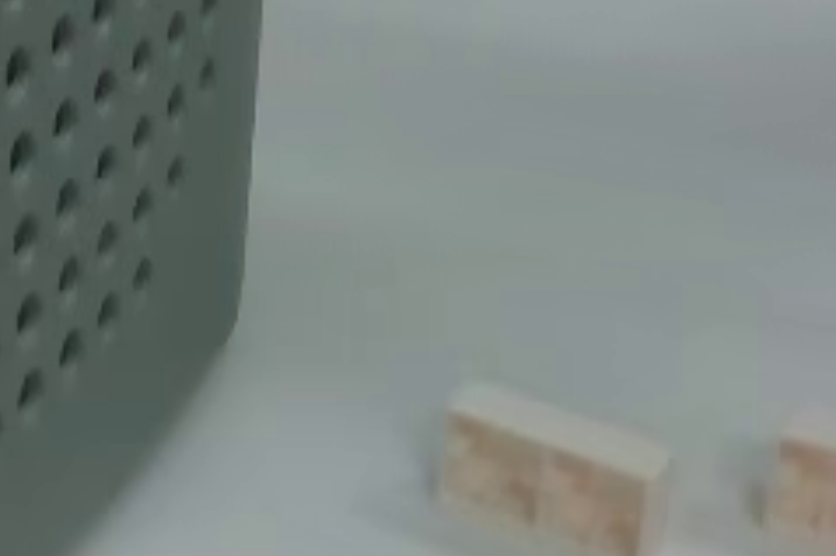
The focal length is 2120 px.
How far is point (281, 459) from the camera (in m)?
0.309
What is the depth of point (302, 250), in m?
0.366
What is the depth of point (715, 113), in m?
0.420
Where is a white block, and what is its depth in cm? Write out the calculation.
Pixel: (529, 463)
Edge pixels: (448, 439), (664, 511)
Apparent size = √((664 - 448)² + (511 - 439)²) = 228 px
True size ≈ 3.1 cm
Distance from the camera = focal length · true size / apparent size = 2120 · 3.1 / 228 = 28.8 cm
